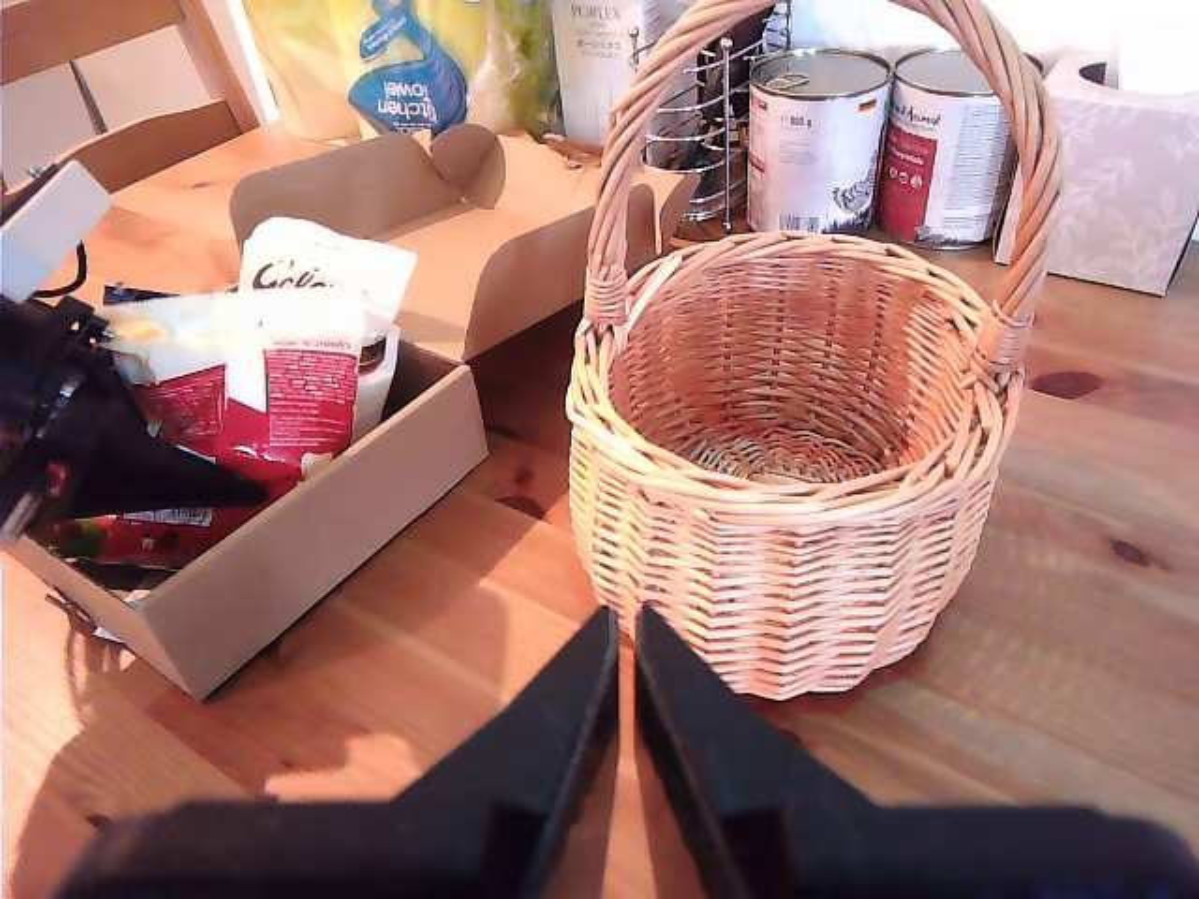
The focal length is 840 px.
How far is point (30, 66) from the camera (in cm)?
85.8
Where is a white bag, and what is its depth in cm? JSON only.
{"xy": [323, 268], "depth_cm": 48.9}
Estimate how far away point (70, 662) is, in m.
0.413
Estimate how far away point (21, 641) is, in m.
0.426
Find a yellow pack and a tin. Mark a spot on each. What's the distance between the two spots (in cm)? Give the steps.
Yellow pack: pixel (416, 70), depth ≈ 78.2 cm
Tin: pixel (819, 141), depth ≈ 60.4 cm
Offset in the image plane ≈ 35.2 cm
Depth offset = 78.2 − 60.4 = 17.8 cm
Distance = √(offset in the image plane² + depth offset²) = √(35.2² + 17.8²) = 39.4 cm
